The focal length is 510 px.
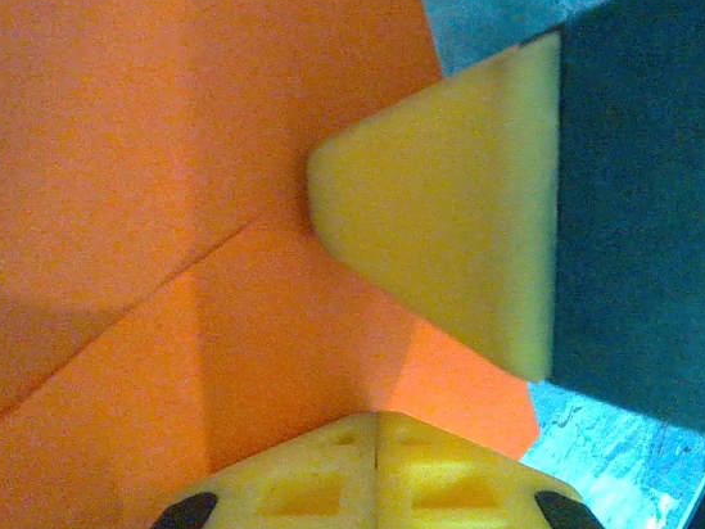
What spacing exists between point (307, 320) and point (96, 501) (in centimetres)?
3.7

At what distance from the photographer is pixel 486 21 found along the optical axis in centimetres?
9.5

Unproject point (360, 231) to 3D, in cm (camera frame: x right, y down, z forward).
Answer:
(0.1, -0.4, 6.6)

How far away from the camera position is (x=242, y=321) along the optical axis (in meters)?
0.074

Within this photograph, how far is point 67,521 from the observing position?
0.207 ft

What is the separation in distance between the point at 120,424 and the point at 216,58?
0.159ft

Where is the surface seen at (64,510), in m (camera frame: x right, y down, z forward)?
(-0.035, 0.030, 0.062)

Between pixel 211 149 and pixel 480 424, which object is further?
pixel 480 424

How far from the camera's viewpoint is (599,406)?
0.160 meters

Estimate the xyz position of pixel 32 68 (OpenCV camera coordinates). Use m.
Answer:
(-0.034, -0.021, 0.053)

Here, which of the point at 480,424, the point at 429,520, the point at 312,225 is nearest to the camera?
the point at 429,520

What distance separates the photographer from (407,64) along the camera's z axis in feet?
0.278

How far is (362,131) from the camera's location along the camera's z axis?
2.43 inches

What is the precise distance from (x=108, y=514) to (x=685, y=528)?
11.54 inches

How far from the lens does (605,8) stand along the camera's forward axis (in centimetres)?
4.1

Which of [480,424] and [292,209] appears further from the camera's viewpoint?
[480,424]

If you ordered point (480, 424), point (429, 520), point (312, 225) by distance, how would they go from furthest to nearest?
point (480, 424)
point (312, 225)
point (429, 520)

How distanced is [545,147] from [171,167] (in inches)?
1.76

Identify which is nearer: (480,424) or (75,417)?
(75,417)

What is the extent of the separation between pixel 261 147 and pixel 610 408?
152 millimetres

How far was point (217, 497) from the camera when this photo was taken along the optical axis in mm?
64

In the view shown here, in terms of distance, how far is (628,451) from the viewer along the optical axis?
18.5 centimetres
